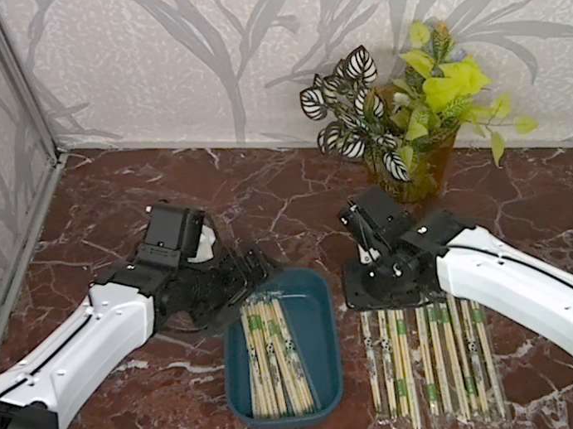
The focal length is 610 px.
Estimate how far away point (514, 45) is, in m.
1.101
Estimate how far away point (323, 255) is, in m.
1.067
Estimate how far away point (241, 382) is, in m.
0.914
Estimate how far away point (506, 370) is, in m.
0.931
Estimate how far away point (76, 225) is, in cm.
110.8
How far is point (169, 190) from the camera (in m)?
1.166
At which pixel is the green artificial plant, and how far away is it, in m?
(433, 92), 0.979 m
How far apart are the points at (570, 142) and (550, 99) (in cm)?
12.8
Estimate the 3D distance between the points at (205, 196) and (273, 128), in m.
0.208
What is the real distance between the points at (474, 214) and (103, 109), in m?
0.747
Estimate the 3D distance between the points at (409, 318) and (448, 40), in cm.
46.5
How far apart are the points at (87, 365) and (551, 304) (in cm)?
40.4
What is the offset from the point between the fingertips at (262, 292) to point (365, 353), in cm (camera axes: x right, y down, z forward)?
15.3, 10.4, 7.0
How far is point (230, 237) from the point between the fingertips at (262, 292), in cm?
23.6
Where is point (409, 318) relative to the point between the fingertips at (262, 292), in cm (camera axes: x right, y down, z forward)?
22.7, 5.8, 11.1
